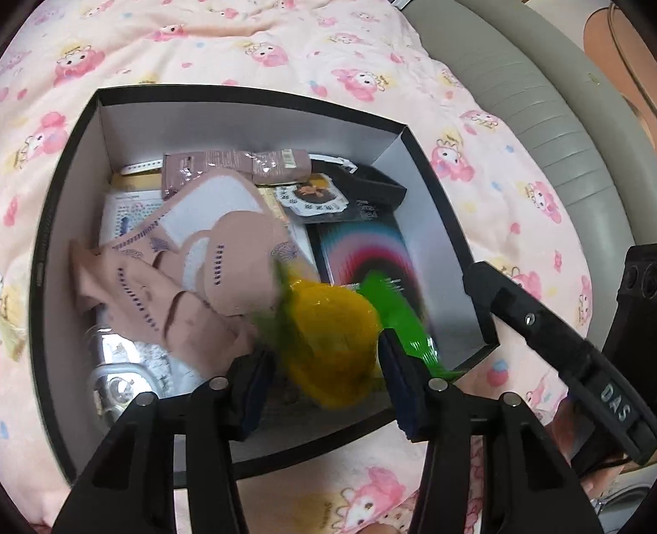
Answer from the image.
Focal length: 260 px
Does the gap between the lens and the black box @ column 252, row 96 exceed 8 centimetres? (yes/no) Yes
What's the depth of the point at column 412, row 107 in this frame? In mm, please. ~321 millimetres
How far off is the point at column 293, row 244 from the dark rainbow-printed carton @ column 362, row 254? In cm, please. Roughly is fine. ~8 centimetres
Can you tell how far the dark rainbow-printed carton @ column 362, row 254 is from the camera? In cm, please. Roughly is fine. ~23 centimetres
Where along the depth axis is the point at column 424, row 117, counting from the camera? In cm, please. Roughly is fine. ~32 centimetres
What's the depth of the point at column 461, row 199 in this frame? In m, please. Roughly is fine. ~0.31 metres
